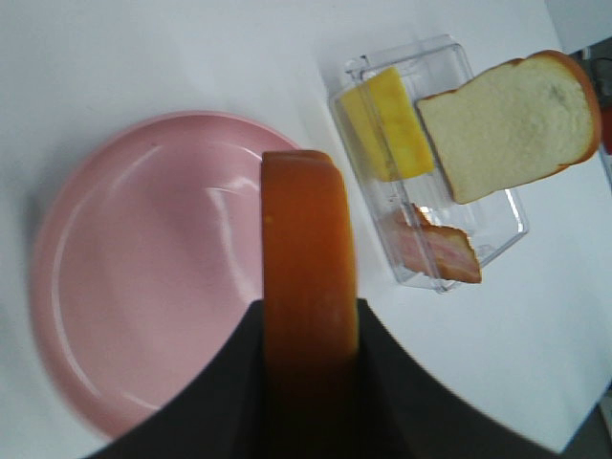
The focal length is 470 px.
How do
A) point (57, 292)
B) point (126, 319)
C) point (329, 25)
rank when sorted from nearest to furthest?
1. point (57, 292)
2. point (126, 319)
3. point (329, 25)

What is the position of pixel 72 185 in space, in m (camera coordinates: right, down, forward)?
(-0.125, -0.012, 0.256)

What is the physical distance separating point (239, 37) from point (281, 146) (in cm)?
9.9

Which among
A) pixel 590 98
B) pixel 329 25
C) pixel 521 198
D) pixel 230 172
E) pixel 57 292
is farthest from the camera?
pixel 521 198

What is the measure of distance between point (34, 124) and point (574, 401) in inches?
22.71

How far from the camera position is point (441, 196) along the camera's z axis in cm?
45.4

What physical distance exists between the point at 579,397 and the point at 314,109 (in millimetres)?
438

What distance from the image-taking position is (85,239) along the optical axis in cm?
27.0

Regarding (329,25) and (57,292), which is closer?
(57,292)

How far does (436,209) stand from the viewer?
449 mm

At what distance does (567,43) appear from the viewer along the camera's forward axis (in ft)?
2.06

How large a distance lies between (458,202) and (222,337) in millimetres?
263

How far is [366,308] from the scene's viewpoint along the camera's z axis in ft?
0.36

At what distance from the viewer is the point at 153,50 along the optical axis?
32.2 centimetres

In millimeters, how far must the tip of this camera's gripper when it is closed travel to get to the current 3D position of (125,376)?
192

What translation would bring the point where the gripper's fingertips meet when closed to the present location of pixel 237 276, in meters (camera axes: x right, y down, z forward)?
(-0.045, 0.015, 0.200)

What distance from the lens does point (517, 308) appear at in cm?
49.3

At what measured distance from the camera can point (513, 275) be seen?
1.635 feet

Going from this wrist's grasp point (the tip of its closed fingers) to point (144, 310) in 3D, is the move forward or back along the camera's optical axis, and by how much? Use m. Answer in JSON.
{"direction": "forward", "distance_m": 0.163}

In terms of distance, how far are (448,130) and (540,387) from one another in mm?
287

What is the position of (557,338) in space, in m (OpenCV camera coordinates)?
(0.279, 0.143, 0.524)

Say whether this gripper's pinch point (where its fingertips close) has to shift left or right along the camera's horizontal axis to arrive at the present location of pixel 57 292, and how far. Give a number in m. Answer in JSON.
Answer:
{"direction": "left", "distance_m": 0.132}

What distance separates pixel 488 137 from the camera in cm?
40.9

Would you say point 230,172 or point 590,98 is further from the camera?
point 590,98

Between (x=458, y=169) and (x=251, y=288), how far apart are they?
232 mm

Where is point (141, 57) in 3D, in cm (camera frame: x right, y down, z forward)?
(-10.9, -10.0, 31.7)
